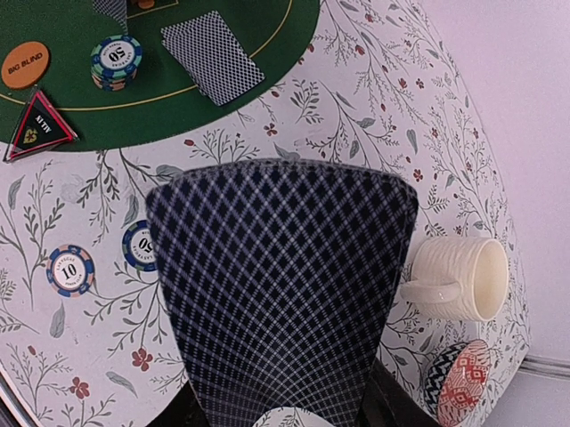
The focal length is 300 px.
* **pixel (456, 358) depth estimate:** 273mm
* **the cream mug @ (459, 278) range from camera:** 259mm
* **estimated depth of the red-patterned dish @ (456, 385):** 323mm
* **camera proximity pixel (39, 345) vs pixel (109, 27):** pixel (39, 345)
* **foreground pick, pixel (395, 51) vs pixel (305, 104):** pixel (305, 104)
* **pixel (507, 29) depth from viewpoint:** 323mm
